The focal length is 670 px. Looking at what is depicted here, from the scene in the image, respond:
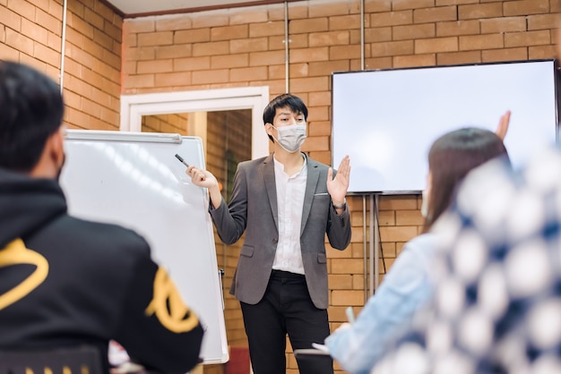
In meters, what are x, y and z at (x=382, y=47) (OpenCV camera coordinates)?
(0.65, -0.90, 4.31)

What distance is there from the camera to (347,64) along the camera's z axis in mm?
4344

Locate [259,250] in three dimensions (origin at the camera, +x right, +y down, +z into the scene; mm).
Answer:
(-90, 275, 2875)

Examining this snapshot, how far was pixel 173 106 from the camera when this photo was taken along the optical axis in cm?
468

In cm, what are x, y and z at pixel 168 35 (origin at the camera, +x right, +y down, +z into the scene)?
(-79, -107, 471)

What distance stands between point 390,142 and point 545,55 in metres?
1.08

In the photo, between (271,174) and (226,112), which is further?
(226,112)

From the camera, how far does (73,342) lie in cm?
109

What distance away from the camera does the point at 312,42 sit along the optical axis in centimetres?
443

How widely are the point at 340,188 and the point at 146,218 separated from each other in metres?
0.83

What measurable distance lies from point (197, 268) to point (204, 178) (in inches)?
14.9

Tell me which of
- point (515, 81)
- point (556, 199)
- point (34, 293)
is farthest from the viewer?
point (515, 81)

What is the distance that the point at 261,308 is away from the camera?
2.82m

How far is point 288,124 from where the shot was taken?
3.08 m

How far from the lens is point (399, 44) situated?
4.29 m

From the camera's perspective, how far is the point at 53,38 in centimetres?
399

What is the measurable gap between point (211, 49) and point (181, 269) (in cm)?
230

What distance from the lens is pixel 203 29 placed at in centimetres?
466

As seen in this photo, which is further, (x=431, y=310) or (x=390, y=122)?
(x=390, y=122)

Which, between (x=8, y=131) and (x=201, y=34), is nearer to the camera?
(x=8, y=131)

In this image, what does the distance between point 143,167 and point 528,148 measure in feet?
7.62

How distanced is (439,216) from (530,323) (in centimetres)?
58

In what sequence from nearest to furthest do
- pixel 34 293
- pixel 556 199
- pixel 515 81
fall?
pixel 556 199, pixel 34 293, pixel 515 81
